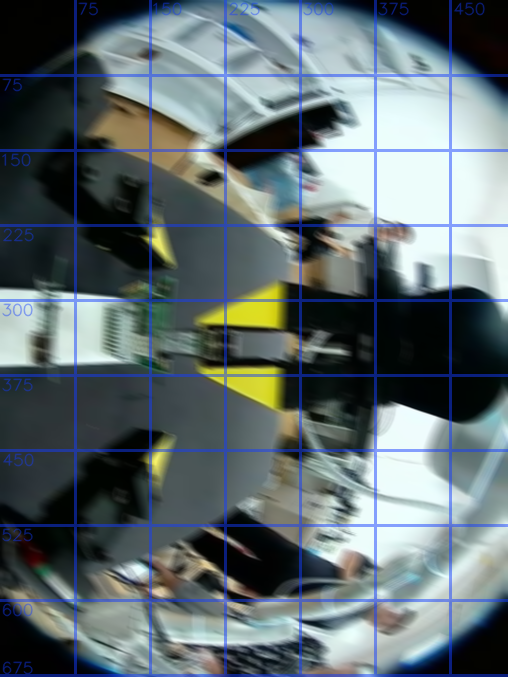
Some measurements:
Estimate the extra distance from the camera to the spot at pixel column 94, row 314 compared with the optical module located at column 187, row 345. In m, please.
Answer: 0.079
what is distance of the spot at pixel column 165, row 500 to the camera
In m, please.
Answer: 0.304
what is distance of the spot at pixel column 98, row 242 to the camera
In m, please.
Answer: 0.066
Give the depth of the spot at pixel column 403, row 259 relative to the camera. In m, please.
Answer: 2.229
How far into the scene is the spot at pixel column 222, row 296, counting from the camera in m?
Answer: 0.387
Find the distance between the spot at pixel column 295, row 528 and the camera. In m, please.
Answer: 1.379
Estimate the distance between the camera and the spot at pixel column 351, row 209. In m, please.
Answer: 1.286
